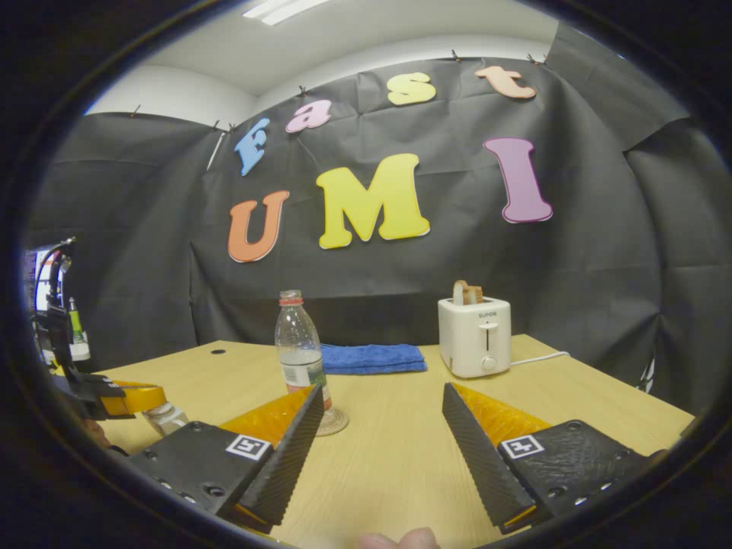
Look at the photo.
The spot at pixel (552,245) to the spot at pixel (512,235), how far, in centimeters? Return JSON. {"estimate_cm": 11.2}
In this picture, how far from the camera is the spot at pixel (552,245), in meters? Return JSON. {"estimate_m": 0.474}
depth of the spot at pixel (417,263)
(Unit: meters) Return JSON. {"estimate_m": 0.622}
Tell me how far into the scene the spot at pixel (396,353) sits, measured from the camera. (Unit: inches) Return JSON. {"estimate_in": 21.1}
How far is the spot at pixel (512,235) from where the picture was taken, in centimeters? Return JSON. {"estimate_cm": 52.2}
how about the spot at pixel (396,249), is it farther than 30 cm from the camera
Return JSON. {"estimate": true}
